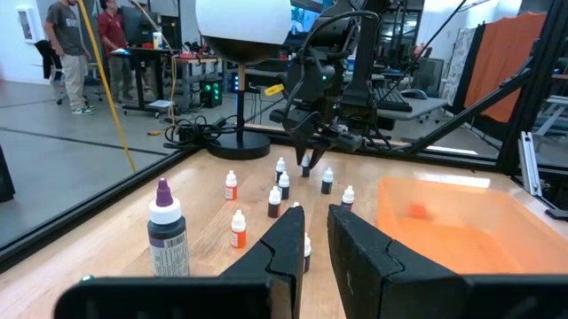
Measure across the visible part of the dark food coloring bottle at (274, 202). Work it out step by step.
Physical size ≈ 4.8 cm
Edges: (273, 217), (276, 186)
Size in pixels = √((276 - 273)² + (217 - 186)²) = 31 px
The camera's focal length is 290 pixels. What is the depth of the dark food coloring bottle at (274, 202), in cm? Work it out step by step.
Depth = focal length × physical size / size in pixels = 290 × 4.8 / 31 = 44.9 cm
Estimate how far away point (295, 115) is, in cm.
48.8
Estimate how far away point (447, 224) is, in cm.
44.4
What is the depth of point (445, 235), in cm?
41.9
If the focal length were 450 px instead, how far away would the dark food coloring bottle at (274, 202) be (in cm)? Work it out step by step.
Depth = focal length × physical size / size in pixels = 450 × 4.8 / 31 = 69.7 cm
